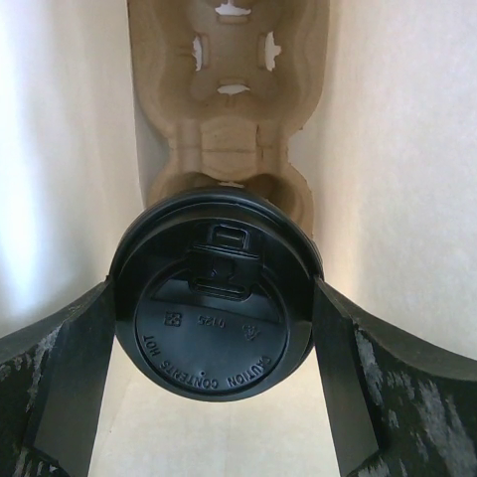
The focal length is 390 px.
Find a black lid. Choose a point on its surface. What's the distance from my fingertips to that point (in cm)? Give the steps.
Where the fingertips would meet: at (214, 292), depth ≈ 14.9 cm
Black lid: at (213, 272), depth ≈ 14.4 cm
Ahead = object depth - fingertip depth = 14.4 - 14.9 = -0.5 cm
Right of the fingertips ≈ 0.0 cm
Down from the fingertips ≈ -0.8 cm
Distance = √(ahead² + right² + down²) = √((-0.5)² + 0.0² + (-0.8)²) = 0.9 cm
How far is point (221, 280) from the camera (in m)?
0.14
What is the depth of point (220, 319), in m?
0.15
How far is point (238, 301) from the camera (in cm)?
14.5
